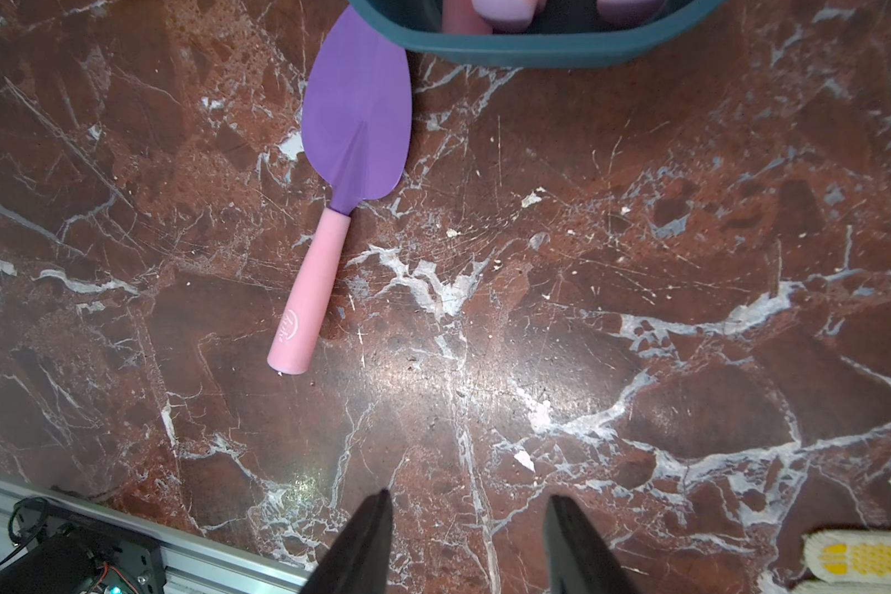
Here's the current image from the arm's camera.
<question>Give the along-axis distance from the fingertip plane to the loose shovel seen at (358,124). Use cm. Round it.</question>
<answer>18cm</answer>
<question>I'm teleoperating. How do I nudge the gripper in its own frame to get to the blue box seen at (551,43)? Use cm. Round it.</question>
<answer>Right 3cm / up 10cm / forward 10cm</answer>
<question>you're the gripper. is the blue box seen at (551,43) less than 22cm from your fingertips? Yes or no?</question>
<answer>Yes</answer>
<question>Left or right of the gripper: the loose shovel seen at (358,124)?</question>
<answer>Left</answer>
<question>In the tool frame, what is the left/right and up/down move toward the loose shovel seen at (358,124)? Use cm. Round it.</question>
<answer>Left 7cm / up 7cm</answer>
